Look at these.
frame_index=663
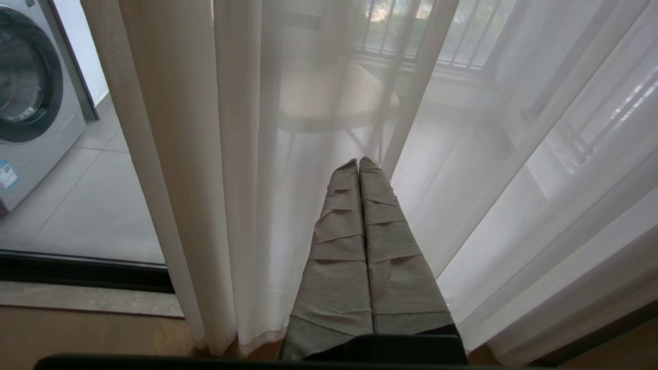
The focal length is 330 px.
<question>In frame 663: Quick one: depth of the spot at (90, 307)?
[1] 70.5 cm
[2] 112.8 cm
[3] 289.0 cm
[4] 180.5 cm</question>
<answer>2</answer>
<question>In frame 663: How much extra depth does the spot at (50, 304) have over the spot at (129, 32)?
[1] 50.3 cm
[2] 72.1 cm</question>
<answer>2</answer>
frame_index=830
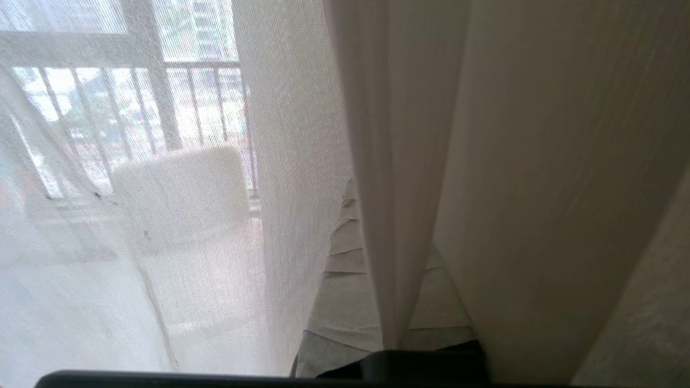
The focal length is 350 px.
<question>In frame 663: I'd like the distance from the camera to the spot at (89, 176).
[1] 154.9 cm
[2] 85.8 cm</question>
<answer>1</answer>
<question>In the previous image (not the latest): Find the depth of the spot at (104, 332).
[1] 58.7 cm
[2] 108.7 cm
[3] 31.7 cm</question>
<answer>2</answer>
